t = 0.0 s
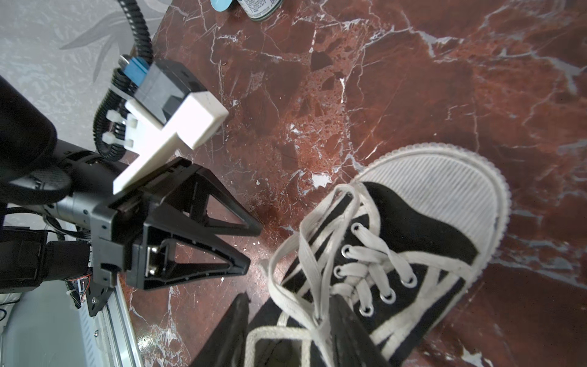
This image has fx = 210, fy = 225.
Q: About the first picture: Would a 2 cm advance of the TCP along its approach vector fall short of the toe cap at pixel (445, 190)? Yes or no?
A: Yes.
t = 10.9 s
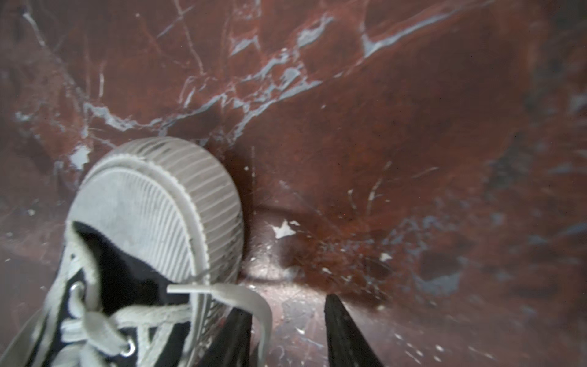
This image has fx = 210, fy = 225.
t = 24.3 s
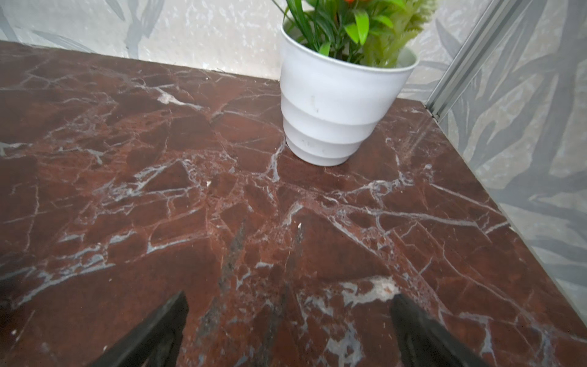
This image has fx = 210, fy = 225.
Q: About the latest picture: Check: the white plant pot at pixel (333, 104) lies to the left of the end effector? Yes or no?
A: No.
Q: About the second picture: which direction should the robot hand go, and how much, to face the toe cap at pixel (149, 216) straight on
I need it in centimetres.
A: Left 5.5 cm and up 3.9 cm.
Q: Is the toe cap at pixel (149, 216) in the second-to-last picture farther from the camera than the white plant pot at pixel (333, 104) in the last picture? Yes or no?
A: No.
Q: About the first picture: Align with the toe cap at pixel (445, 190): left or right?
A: Right.
